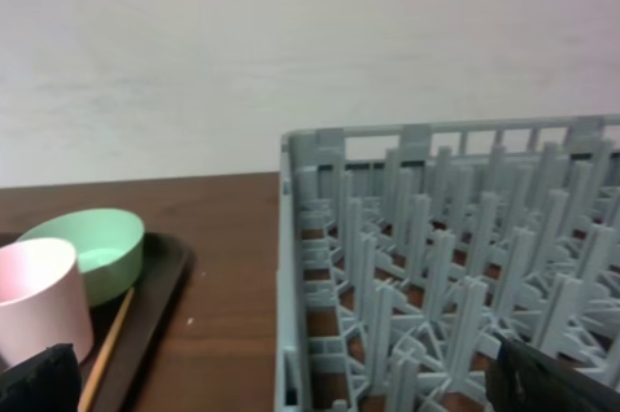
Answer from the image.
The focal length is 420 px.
To bring the pink cup to the middle of the view, should the viewport pan left or right?
Left.
If the wrist turned the camera toward the pink cup, would it be turning right or left?
Left.
If the mint green bowl at (104, 232) were pushed to the left in the image, would it end up nearer the photo's centre?
No.
